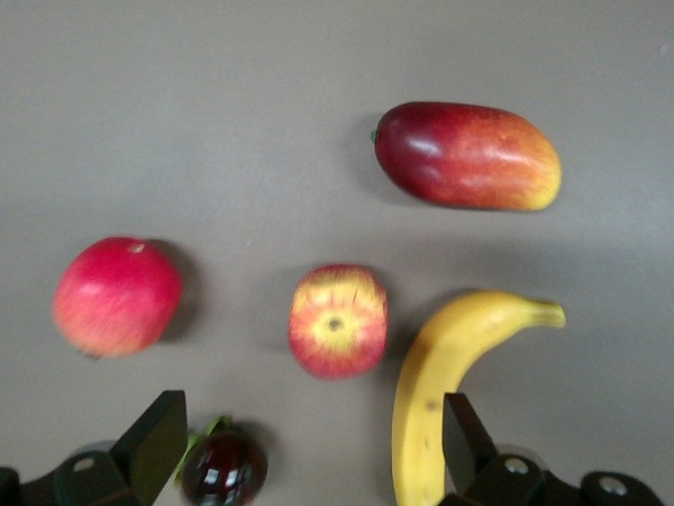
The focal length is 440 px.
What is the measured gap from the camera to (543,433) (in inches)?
12.84

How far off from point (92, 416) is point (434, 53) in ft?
1.248

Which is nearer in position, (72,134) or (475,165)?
(475,165)

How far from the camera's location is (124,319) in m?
0.272

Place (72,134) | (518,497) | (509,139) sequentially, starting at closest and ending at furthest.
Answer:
(518,497)
(509,139)
(72,134)

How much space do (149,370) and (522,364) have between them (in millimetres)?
286

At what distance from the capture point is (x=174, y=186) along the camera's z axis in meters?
0.326

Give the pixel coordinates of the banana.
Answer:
[445, 388]

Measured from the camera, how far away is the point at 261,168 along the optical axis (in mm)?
321

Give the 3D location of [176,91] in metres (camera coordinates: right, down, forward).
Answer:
(-0.118, -0.119, 0.319)

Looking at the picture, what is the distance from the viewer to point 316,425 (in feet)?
1.103

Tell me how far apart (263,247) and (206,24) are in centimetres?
16.7

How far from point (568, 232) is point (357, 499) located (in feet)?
0.852

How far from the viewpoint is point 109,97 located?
32.3 centimetres

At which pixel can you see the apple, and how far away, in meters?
(338,319), 0.264 meters

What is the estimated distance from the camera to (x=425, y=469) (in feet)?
0.966

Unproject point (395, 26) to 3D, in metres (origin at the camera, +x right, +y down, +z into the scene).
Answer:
(0.042, -0.161, 0.307)

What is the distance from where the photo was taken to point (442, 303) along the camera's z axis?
32.3 cm

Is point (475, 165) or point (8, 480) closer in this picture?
point (8, 480)
